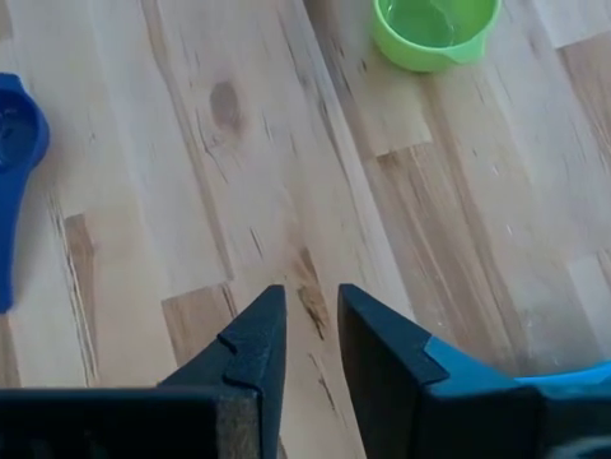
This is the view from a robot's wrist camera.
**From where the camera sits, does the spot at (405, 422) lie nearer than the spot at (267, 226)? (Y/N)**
Y

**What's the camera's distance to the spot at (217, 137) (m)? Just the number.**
0.244

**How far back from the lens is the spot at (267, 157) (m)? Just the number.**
0.243

